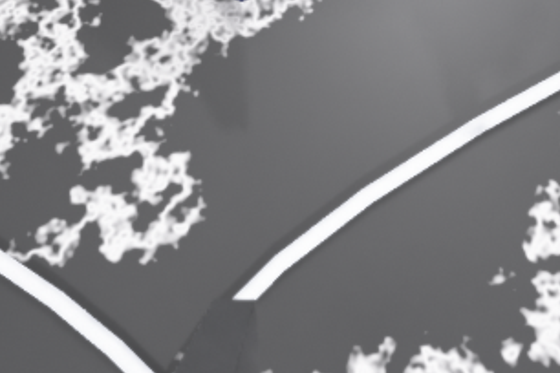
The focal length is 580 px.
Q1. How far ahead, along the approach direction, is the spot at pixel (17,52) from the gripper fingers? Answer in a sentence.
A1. It's 0.11 m.

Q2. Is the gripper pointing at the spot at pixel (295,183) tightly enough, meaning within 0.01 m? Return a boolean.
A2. False

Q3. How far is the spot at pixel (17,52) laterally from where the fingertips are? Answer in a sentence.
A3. It's 0.14 m to the left.

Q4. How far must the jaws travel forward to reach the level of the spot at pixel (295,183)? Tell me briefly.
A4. Approx. 0.08 m.

